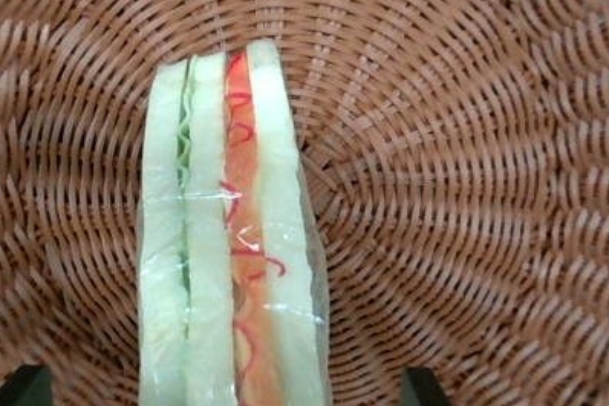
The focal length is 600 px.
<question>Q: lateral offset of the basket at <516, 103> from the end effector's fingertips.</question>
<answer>106 mm to the right</answer>
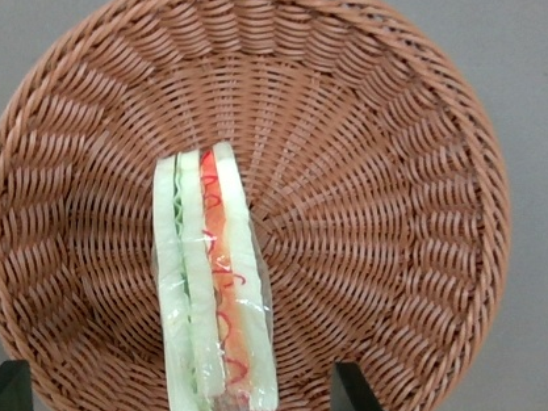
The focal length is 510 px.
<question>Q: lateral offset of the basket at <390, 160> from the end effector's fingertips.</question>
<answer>116 mm to the right</answer>
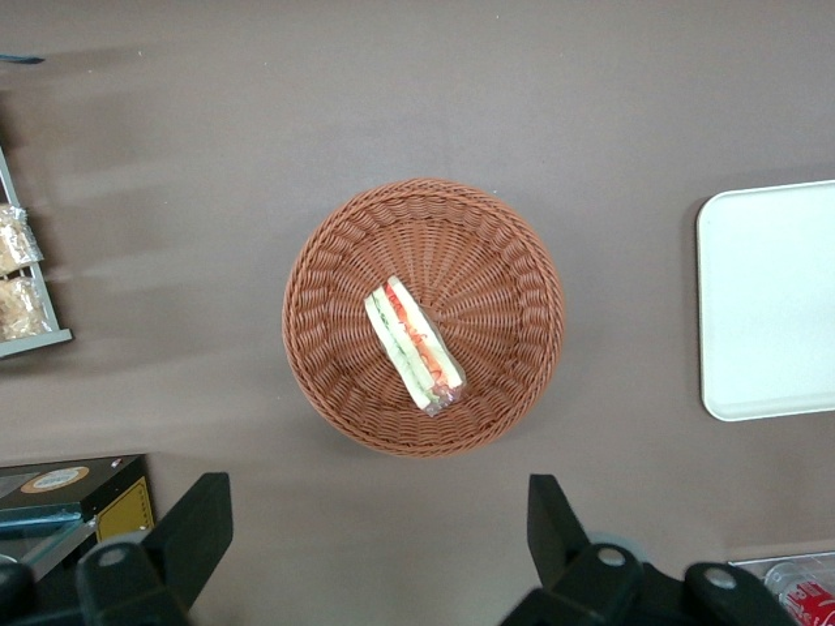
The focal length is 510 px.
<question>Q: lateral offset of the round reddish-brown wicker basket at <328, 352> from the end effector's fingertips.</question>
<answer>90 mm to the left</answer>
